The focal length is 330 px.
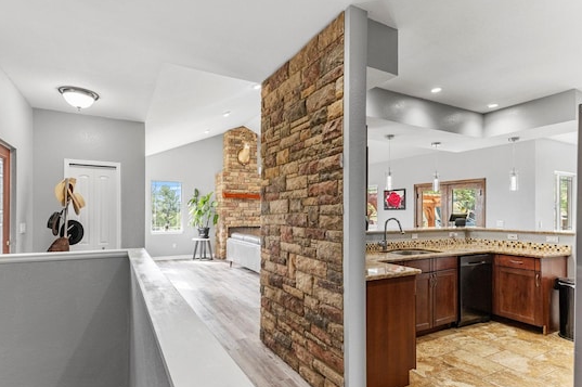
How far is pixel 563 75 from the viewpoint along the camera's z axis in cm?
354

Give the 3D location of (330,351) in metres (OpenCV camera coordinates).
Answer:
(0.27, 1.12, 2.34)

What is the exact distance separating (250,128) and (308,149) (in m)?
6.92

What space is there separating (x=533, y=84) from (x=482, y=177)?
3.35m

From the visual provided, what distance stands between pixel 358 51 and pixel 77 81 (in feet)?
9.53

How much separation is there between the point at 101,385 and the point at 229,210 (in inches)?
237

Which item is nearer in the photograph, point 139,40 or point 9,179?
point 139,40

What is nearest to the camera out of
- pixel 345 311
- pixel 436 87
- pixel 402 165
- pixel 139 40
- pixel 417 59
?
pixel 345 311

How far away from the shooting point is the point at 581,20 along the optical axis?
2.53 metres

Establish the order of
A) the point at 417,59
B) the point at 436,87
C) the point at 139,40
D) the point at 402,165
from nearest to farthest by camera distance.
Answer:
the point at 139,40, the point at 417,59, the point at 436,87, the point at 402,165

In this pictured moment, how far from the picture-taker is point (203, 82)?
13.2ft

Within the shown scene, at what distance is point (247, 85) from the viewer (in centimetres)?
448

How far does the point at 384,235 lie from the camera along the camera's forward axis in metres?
3.99

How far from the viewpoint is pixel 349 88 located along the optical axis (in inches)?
88.2

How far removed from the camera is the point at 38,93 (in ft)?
12.2

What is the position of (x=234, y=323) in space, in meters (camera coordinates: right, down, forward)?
(-0.69, 1.58, 3.96)

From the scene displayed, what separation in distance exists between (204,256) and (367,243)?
6110mm

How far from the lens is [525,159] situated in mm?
6143

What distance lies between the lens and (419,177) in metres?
8.05

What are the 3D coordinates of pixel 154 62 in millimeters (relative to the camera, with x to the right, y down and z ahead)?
(-1242, -1185, 3015)

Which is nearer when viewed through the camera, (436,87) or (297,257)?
(297,257)

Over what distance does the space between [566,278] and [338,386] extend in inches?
133

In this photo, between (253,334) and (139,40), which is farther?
(253,334)
